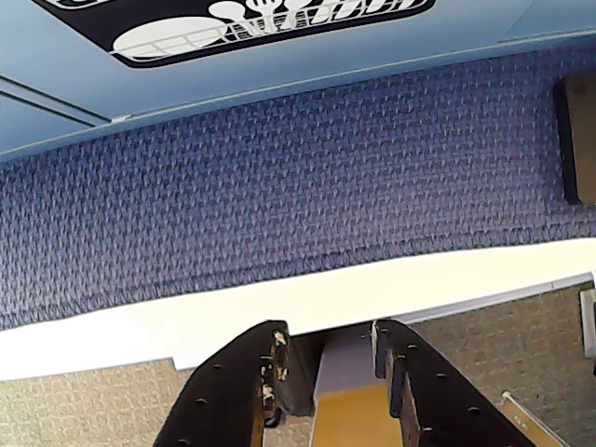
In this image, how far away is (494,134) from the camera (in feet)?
0.905

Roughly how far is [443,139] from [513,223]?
51mm

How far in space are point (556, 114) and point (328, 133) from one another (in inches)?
4.16

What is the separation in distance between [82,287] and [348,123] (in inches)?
5.89

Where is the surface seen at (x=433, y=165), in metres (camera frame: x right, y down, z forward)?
(0.052, -0.025, 0.278)

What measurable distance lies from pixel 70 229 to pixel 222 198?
2.97 inches

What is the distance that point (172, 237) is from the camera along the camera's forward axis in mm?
284

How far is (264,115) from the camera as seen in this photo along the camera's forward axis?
0.276m

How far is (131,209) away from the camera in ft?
0.926

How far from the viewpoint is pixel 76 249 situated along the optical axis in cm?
28.6

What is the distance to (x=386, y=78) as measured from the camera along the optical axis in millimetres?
274

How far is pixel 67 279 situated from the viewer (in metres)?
0.289

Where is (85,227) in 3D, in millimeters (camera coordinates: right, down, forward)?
(-112, 3, 284)

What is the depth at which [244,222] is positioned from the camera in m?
0.282

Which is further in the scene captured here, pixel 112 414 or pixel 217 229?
pixel 112 414

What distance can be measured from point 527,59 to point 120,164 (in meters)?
0.193

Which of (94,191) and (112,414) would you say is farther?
(112,414)

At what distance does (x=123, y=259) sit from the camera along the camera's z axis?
28.6 cm

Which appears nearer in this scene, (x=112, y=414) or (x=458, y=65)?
(x=458, y=65)

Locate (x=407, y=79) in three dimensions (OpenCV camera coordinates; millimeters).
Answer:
(39, -64, 274)
